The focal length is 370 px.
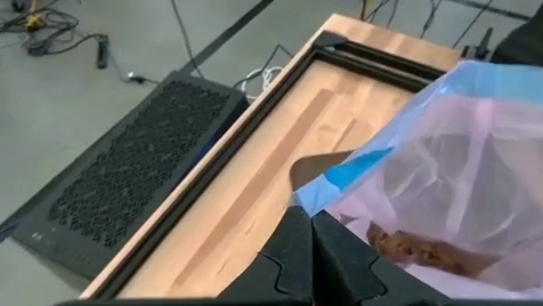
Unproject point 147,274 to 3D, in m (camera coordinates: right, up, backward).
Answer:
(-0.170, -0.168, -0.506)

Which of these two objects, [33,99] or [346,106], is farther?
[33,99]

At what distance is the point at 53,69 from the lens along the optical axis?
2.038 metres

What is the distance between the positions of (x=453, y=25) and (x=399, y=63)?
178.8cm

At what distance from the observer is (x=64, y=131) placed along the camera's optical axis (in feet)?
5.708

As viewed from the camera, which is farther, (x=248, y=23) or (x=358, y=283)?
(x=248, y=23)

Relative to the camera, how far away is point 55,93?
1916mm

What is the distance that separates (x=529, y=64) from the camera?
21.92 inches

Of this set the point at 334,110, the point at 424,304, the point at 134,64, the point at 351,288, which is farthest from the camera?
the point at 134,64

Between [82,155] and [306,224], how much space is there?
1.771 meters

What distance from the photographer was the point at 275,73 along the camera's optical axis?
1969 millimetres

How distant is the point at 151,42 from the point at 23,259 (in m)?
1.353

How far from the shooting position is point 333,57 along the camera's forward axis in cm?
77.9

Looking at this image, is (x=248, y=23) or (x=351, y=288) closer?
(x=351, y=288)

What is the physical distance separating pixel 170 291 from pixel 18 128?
1679 mm

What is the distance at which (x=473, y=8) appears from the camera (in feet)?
7.732

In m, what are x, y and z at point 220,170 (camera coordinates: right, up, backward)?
(-0.084, -0.030, -0.616)

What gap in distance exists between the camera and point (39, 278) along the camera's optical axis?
50.97 inches

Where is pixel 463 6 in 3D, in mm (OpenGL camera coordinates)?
(1243, 946, -2377)

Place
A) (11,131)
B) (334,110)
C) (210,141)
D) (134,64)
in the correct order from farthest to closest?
(134,64) > (11,131) > (210,141) > (334,110)

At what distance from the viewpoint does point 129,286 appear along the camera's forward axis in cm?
49.7

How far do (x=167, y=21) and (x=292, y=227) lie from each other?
2482 millimetres

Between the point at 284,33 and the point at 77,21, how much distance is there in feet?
4.288
